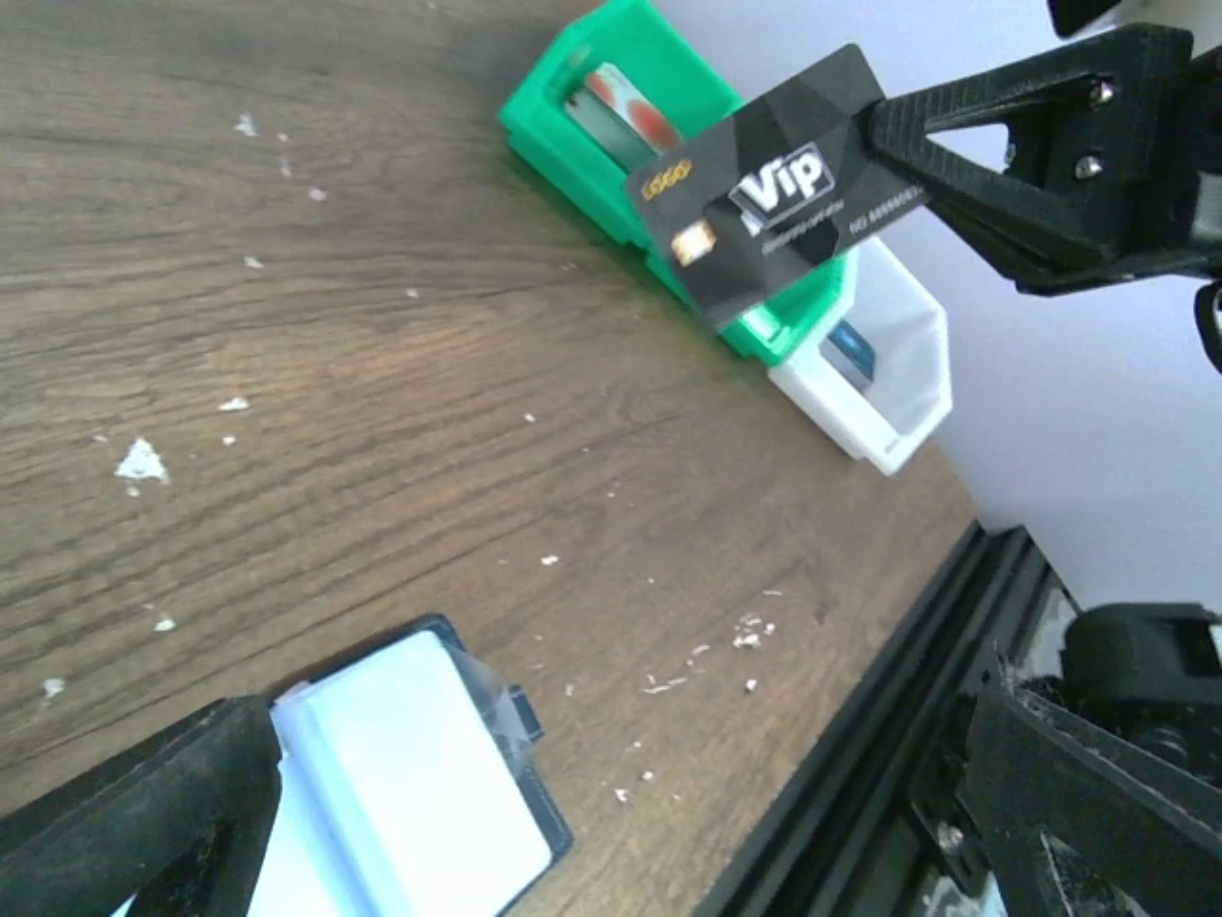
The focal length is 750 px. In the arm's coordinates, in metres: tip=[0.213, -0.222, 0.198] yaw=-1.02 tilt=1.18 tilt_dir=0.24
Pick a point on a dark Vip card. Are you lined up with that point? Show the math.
Dark Vip card: pixel (778, 190)
Going straight down, the gripper lands at: (238, 897)
Offset right in the image: about 0.060 m
Offset up in the image: about 0.173 m
Image right, in the arm's axes = (cos(yaw), sin(yaw)) = (cos(-1.02), sin(-1.02)) = (0.523, -0.852)
Image up, in the arm's axes = (-sin(yaw), cos(yaw)) = (0.852, 0.523)
Move = offset right * image right + offset up * image up = 0.060 * (0.523, -0.852) + 0.173 * (0.852, 0.523) = (0.179, 0.039) m
New position = tip + move = (0.213, -0.222) + (0.179, 0.039) = (0.392, -0.183) m
Distance to move = sqrt(0.179^2 + 0.039^2) = 0.183 m
Lined up (within 0.02 m)? 0.183 >= 0.02, so no
